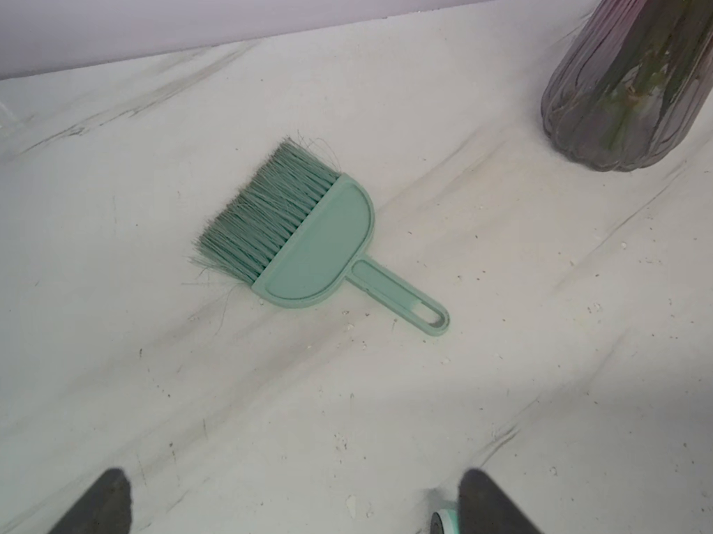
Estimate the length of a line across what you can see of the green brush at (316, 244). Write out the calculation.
Physical size ≈ 19.2 cm
Endpoints: (237, 196), (448, 326)
Size in pixels = √((448 - 237)² + (326 - 196)²) = 248 px
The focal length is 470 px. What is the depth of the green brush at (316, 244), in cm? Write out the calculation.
Depth = focal length · physical size / size in pixels = 470 · 19.2 / 248 = 36.4 cm
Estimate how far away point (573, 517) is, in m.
0.274
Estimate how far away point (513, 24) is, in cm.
46.8
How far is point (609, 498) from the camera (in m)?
0.276
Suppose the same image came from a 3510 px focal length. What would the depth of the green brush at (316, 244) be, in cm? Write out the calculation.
Depth = focal length · physical size / size in pixels = 3510 · 19.2 / 248 = 271.7 cm
